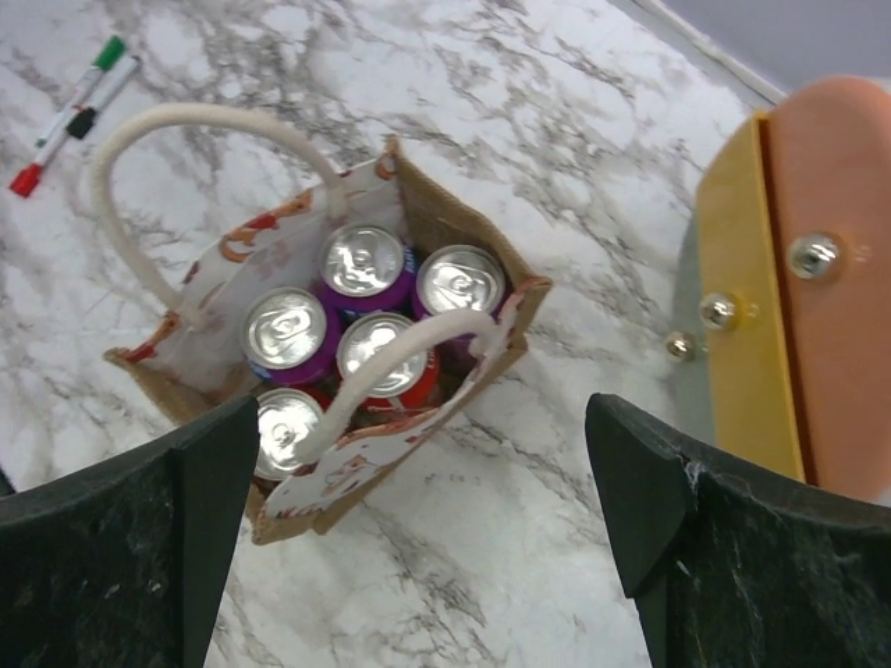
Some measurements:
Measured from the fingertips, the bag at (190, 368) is 256 mm away.
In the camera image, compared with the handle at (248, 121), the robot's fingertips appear lower.
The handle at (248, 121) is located 179 mm from the end effector's fingertips.
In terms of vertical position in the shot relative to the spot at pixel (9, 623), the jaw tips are further up.
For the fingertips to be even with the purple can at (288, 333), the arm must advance 138 mm.
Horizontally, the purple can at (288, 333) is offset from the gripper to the left.
